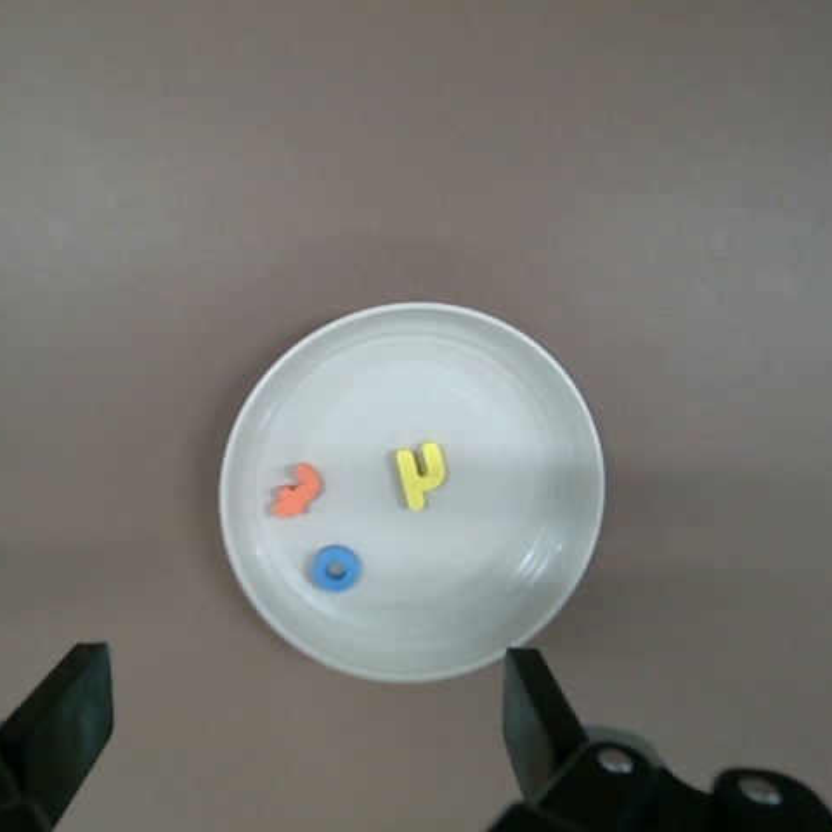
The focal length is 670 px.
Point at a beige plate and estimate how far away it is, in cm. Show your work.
Location: (560, 416)
Edges: (219, 493), (604, 493)
Span in the image = 604 - 219 = 385 px
Real span: about 19.8 cm
Depth = focal length * real span / span in the image = 670 * 19.8 / 385 = 34.5 cm
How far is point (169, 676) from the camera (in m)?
0.37
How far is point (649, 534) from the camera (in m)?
0.38
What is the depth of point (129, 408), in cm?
35.2
